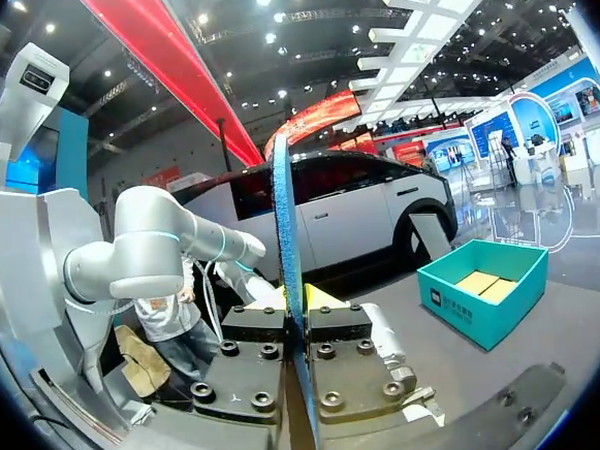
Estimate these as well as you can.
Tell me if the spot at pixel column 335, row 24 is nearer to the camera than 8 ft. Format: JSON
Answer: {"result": false}
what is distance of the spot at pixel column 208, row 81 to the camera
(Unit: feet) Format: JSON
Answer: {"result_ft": 12.7}
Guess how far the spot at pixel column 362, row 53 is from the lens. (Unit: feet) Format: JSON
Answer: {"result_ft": 14.3}
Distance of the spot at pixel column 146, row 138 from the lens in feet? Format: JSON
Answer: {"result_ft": 17.4}
